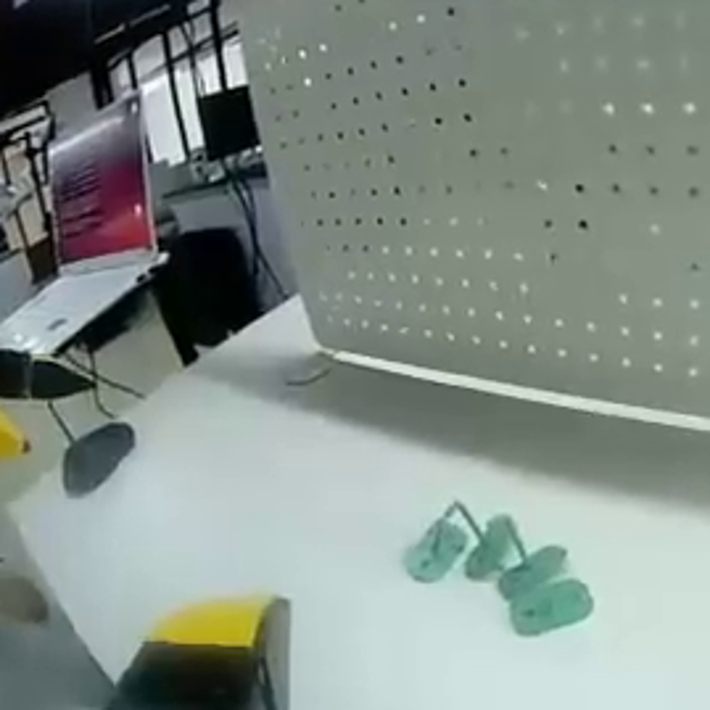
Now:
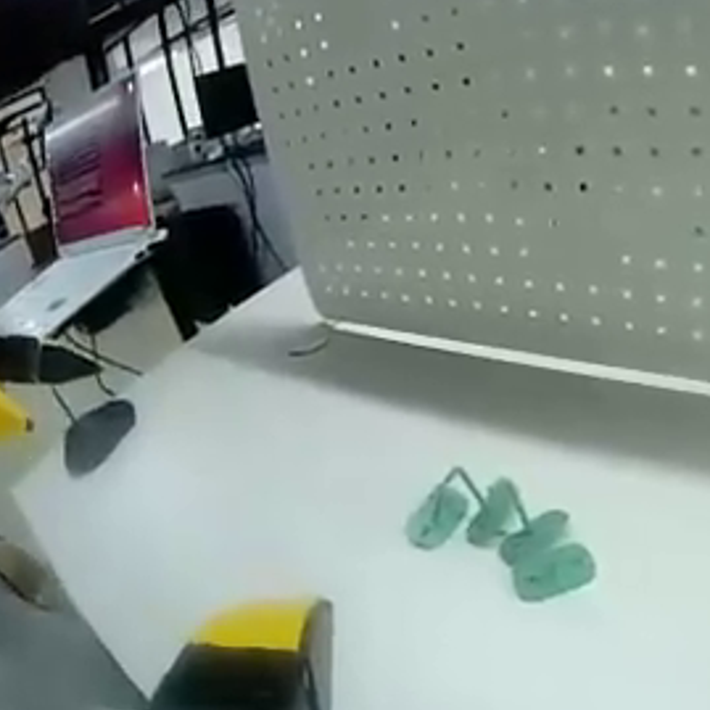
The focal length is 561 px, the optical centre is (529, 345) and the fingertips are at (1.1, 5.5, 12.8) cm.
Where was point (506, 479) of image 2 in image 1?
[505, 515]
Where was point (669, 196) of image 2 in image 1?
[666, 233]
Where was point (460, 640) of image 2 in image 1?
[457, 671]
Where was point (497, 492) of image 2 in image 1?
[496, 527]
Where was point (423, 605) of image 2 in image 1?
[421, 638]
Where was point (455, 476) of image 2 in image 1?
[454, 510]
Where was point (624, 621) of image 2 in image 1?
[621, 655]
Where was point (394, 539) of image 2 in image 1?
[391, 571]
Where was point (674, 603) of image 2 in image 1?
[671, 636]
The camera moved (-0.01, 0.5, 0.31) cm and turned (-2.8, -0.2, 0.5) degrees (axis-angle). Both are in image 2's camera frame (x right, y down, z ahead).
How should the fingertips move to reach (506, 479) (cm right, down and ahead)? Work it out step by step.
Same point in image 1: (505, 515)
Lens distortion: small
Without the rotation = (505, 515) rotated by (2.8, 0.2, -0.5) degrees = (509, 486)
Disparity in y = 486 - 479 = 7 px, too small to triangulate
Depth ~ 35.4 cm
Right of the camera ~ -1.5 cm
Down from the camera ~ 8.7 cm
Offset = (right, down, depth) - fingertips = (-1.5, 8.7, 35.4) - (1.1, 5.5, 12.8) = (-2.6, 3.2, 22.6) cm
If I closed now, would that point be between the fingertips? no
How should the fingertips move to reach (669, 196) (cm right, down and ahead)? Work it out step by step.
Same point in image 1: (666, 233)
Lens distortion: small
Without the rotation = (666, 233) rotated by (2.8, 0.2, -0.5) degrees = (668, 203)
Disparity in y = 203 - 196 = 7 px, too small to triangulate
Depth ~ 33.3 cm
Right of the camera ~ 8.7 cm
Down from the camera ~ -9.3 cm
Offset = (right, down, depth) - fingertips = (8.7, -9.3, 33.3) - (1.1, 5.5, 12.8) = (7.6, -14.8, 20.5) cm
If I closed now, would that point be between the fingertips? no
